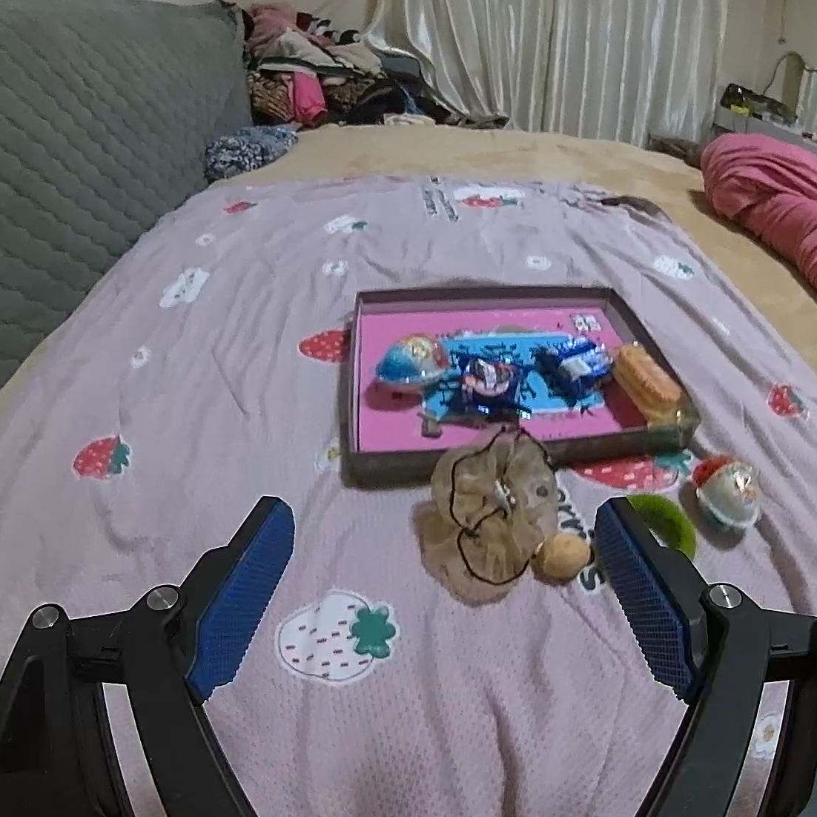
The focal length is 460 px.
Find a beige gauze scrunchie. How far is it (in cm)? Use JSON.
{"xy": [491, 512], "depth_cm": 29.5}
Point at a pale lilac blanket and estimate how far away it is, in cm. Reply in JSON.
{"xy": [182, 398], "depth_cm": 38.4}
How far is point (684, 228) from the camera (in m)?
0.812
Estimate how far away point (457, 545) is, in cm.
27.9
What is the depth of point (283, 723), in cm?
19.2
